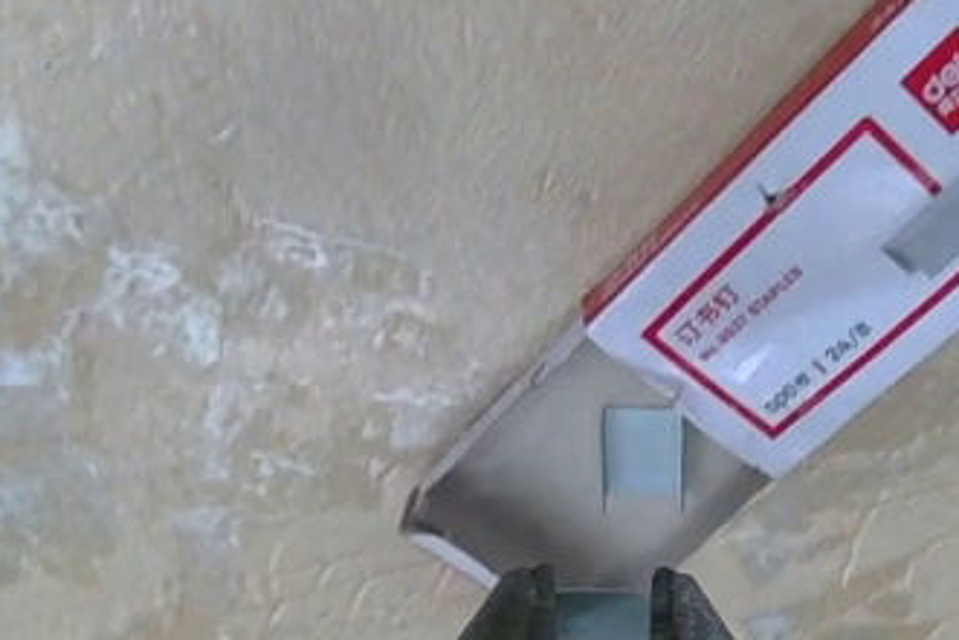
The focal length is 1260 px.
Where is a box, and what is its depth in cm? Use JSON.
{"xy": [931, 163], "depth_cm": 16.1}
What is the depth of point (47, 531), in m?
0.211
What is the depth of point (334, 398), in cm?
19.6
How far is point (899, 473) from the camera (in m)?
0.202
